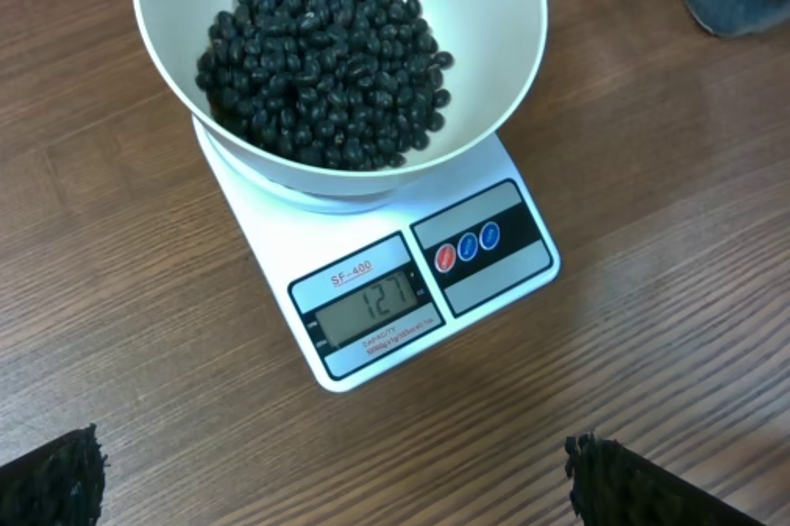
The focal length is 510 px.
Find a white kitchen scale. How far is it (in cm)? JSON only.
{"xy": [395, 266], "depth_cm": 26.8}
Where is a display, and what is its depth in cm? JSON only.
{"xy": [384, 298], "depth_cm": 26.7}
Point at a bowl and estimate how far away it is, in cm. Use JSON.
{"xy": [489, 30], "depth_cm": 24.6}
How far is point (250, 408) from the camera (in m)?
0.27
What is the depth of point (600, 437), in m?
0.28
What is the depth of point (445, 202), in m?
0.28
